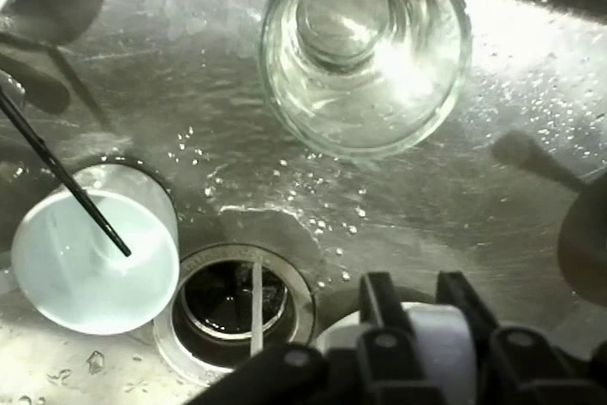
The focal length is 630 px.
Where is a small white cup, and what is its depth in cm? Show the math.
Location: (99, 291)
Endpoints: (33, 206), (156, 315)
Size in pixels = √((156 − 33)² + (315 − 206)²) = 164 px
True size ≈ 8.8 cm
Distance = focal length × true size ÷ size in pixels = 630 × 8.8 ÷ 164 = 33.8 cm
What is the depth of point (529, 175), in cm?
41.2
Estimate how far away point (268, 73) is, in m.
0.258
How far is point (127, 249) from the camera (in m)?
0.336
